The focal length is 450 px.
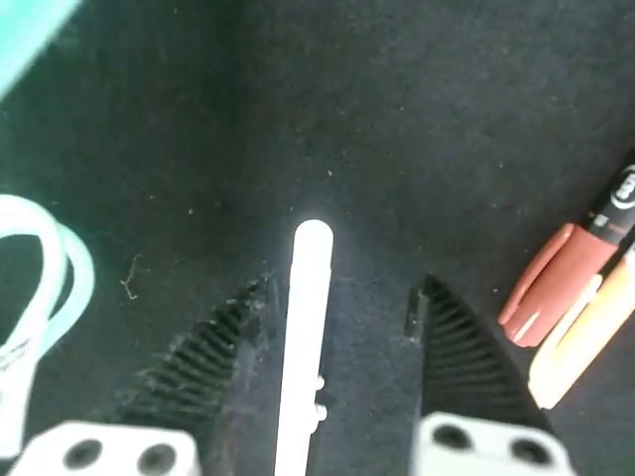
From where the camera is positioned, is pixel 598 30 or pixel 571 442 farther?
pixel 571 442

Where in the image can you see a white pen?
[305,316]

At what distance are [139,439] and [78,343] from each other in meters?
0.105

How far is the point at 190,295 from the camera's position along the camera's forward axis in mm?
153

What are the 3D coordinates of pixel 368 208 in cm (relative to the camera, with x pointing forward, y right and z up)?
(13.7, 1.7, 0.7)

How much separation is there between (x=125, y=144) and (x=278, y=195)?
4.6 cm

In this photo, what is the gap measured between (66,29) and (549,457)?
0.468ft

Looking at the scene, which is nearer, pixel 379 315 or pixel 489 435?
pixel 489 435

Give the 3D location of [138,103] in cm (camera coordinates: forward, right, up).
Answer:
(12.5, -4.8, 3.5)

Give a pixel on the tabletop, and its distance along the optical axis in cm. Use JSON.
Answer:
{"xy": [397, 120], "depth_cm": 12.5}

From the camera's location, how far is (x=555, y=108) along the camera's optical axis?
0.398 ft

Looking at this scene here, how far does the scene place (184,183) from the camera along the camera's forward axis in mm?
135

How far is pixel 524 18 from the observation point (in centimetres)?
11.2

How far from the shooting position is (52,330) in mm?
153

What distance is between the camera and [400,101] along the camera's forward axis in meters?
0.122

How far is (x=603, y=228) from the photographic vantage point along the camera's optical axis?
0.440 ft

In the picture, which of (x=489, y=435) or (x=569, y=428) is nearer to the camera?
(x=489, y=435)

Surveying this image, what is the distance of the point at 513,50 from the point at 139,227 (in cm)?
11.8

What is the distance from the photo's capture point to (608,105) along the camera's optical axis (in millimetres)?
120
